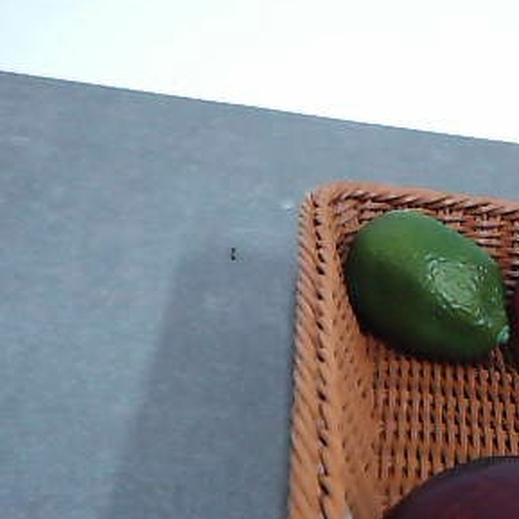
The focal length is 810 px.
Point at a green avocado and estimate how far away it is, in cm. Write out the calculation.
Pixel: (426, 290)
Endpoints: (426, 214), (426, 356)
Size in the image = 356 - 214 = 142 px
Actual size: about 6.4 cm
Depth = focal length * actual size / size in the image = 810 * 6.4 / 142 = 36.5 cm
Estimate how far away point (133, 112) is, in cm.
64.3
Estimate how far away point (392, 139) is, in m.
0.69
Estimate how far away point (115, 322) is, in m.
0.39
